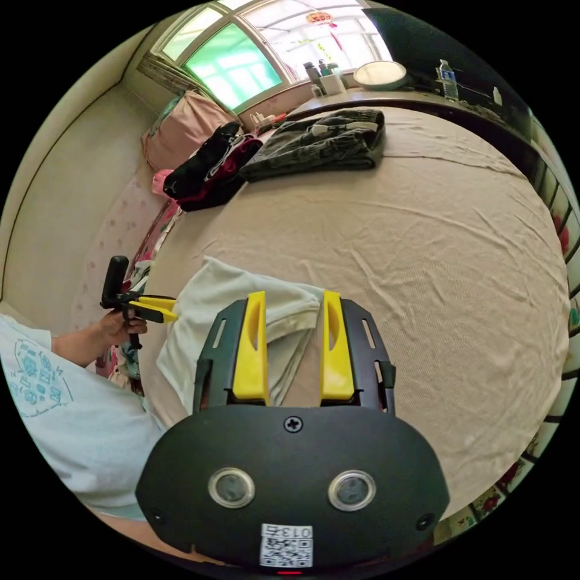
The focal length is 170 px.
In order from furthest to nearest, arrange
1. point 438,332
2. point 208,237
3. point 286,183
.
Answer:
1. point 208,237
2. point 286,183
3. point 438,332

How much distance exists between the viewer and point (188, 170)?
0.353 metres

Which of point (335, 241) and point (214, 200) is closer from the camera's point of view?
point (335, 241)

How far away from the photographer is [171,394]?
269 mm

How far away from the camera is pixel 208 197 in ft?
1.417

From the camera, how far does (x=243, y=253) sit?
11.97 inches

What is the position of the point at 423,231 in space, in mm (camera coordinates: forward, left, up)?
(171, -173, 83)

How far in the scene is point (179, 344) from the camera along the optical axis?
283 mm

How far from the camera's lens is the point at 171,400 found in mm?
264

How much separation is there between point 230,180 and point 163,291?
1.251ft

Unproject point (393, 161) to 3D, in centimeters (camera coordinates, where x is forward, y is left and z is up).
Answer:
(22.9, -19.8, 25.6)

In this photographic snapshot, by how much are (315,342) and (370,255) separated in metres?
0.126

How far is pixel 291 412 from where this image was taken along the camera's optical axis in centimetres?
4.7

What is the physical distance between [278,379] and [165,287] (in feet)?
1.477

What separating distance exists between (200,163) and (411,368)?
59.3 centimetres

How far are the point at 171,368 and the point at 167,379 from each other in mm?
46

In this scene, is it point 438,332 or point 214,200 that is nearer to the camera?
point 438,332

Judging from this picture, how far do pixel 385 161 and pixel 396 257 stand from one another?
22.9 centimetres

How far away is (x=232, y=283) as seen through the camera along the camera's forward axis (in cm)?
26.4

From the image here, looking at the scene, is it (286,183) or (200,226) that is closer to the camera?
(286,183)

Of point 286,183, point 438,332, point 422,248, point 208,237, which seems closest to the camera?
point 438,332

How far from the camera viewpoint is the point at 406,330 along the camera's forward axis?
0.149 meters

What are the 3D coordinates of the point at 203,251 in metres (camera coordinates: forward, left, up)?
(0.381, 0.217, 0.108)
